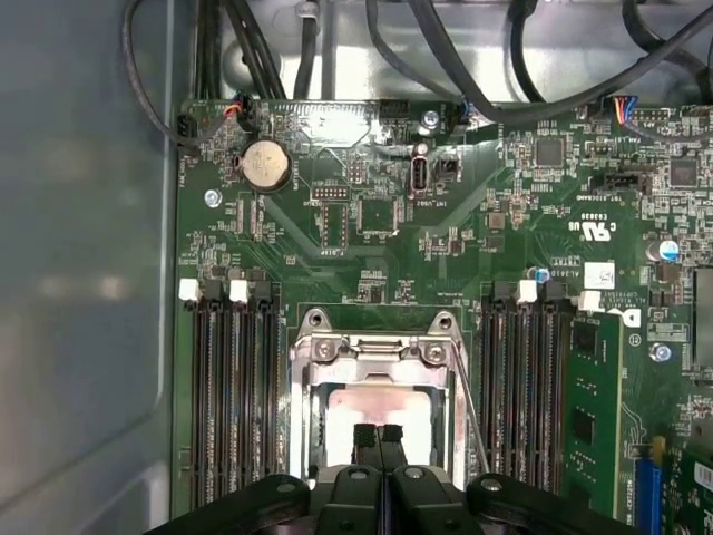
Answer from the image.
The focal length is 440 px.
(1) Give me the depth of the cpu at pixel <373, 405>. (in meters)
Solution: 0.182 m, roughly.
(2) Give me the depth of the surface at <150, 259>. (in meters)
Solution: 0.178 m, roughly.
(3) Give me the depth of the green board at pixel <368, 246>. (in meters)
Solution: 0.192 m, roughly.
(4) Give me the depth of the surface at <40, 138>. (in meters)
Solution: 0.113 m, roughly.
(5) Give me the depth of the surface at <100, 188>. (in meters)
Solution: 0.142 m, roughly.
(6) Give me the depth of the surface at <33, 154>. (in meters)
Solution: 0.111 m, roughly.
